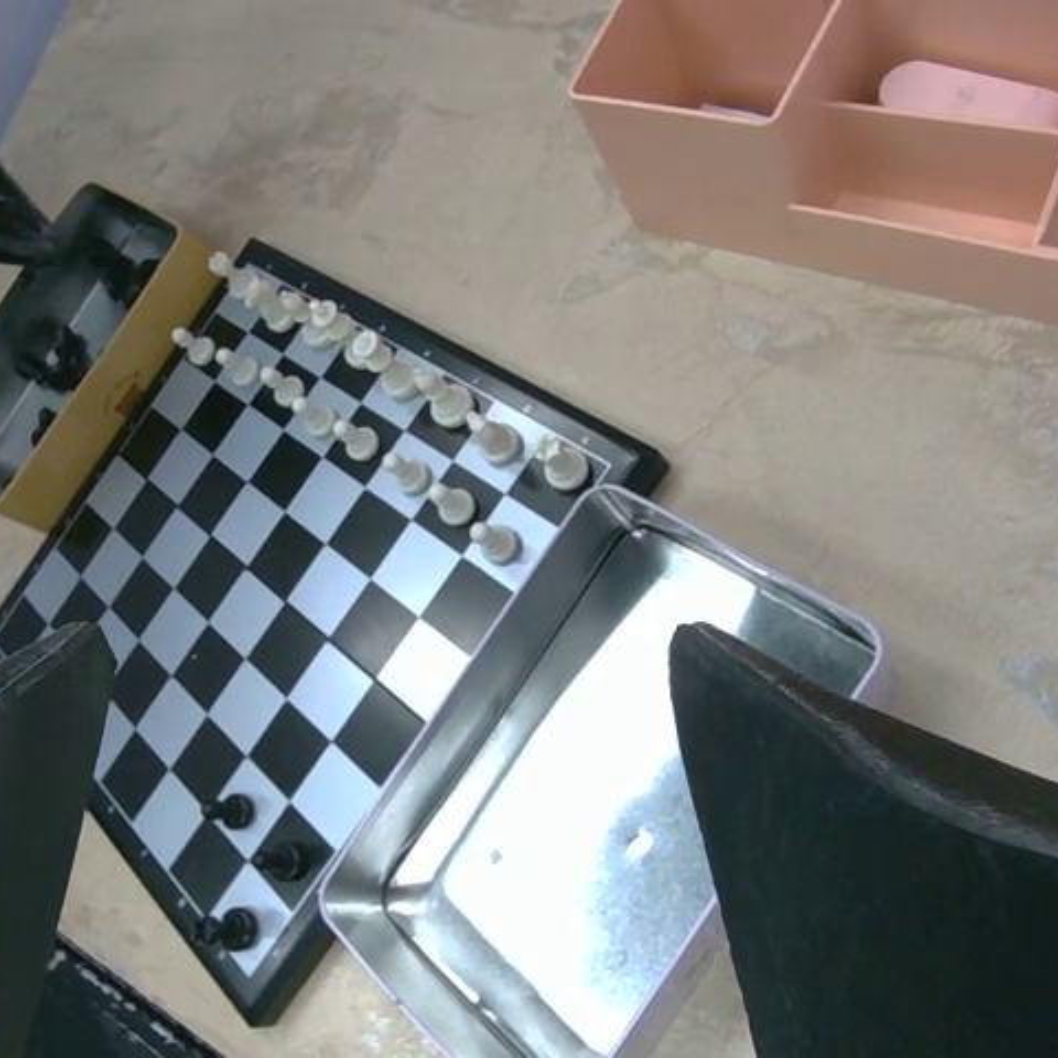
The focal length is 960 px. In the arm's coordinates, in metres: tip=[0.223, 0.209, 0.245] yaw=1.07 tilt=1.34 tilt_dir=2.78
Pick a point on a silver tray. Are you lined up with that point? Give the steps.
Silver tray: at (519, 898)
Where the gripper would land if lowered vertically: (731, 814)
Gap right in the picture ≈ -0.082 m
Gap up in the picture ≈ -0.025 m
Picture right, in the arm's axes = (cos(yaw), sin(yaw)) = (cos(1.07), sin(1.07)) = (0.480, 0.877)
Picture up, in the arm's axes = (-sin(yaw), cos(yaw)) = (-0.877, 0.480)
Move = gap right × picture right + gap up × picture up = -0.082 × (0.480, 0.877) + (-0.025) × (-0.877, 0.480) = (-0.017, -0.084) m
New position = tip + move = (0.223, 0.209) + (-0.017, -0.084) = (0.206, 0.125) m
Distance to move = √((-0.017)² + (-0.084)²) = 0.086 m
Lined up (within 0.02 m)? 0.086 ≥ 0.02, so no
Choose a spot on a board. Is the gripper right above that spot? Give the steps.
Board: at (285, 594)
Where the gripper would land if lowered vertically: (731, 814)
Gap right in the picture ≈ -0.182 m
Gap up in the picture ≈ 0.108 m
Picture right, in the arm's axes = (cos(yaw), sin(yaw)) = (cos(1.07), sin(1.07)) = (0.480, 0.877)
Picture up, in the arm's axes = (-sin(yaw), cos(yaw)) = (-0.877, 0.480)
Move = gap right × picture right + gap up × picture up = -0.182 × (0.480, 0.877) + 0.108 × (-0.877, 0.480) = (-0.182, -0.108) m
New position = tip + move = (0.223, 0.209) + (-0.182, -0.108) = (0.041, 0.101) m
Distance to move = √((-0.182)² + (-0.108)²) = 0.212 m
Lined up (within 0.02 m)? 0.212 ≥ 0.02, so no
